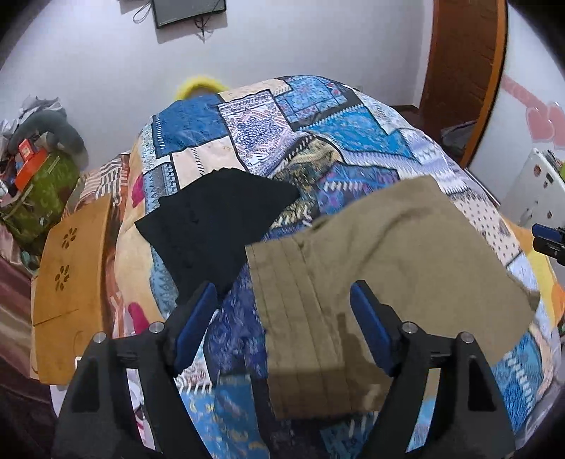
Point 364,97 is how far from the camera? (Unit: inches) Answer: 21.2 inches.
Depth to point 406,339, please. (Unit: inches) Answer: 2.4 inches.
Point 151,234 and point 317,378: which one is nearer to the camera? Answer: Point 317,378.
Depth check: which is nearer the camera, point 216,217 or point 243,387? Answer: Point 243,387.
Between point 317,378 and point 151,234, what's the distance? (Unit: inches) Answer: 14.8 inches.
